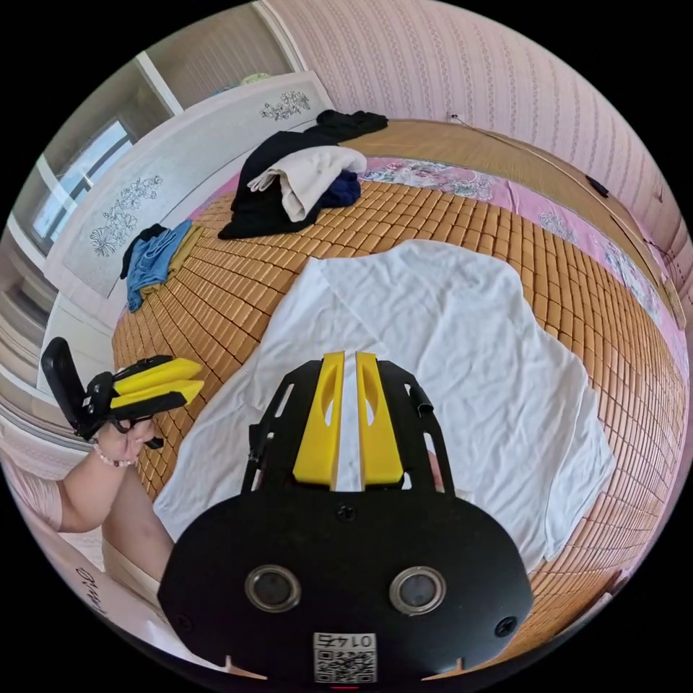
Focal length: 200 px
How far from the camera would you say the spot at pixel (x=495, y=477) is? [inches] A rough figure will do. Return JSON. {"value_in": 5}
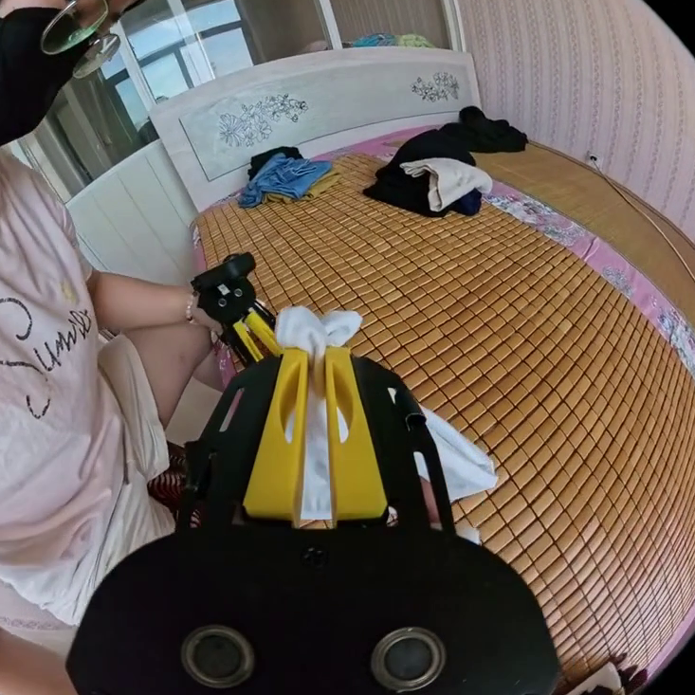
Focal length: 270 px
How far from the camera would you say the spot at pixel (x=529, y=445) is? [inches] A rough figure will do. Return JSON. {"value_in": 12}
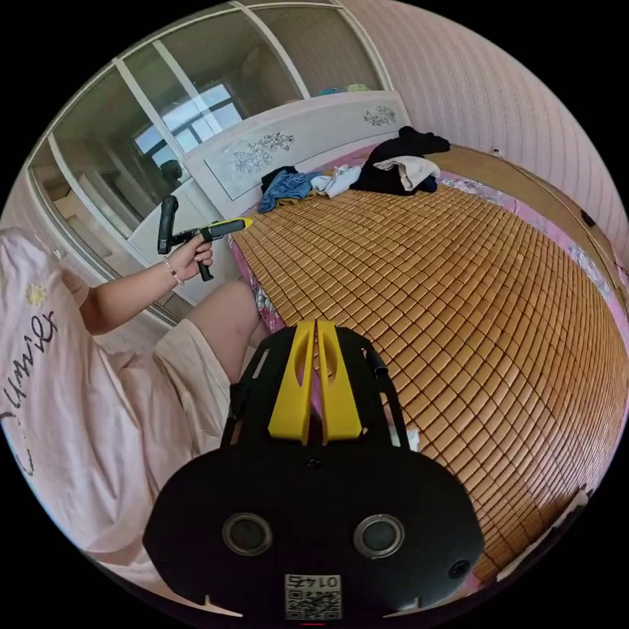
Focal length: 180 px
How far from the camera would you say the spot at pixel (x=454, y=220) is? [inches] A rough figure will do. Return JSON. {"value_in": 15}
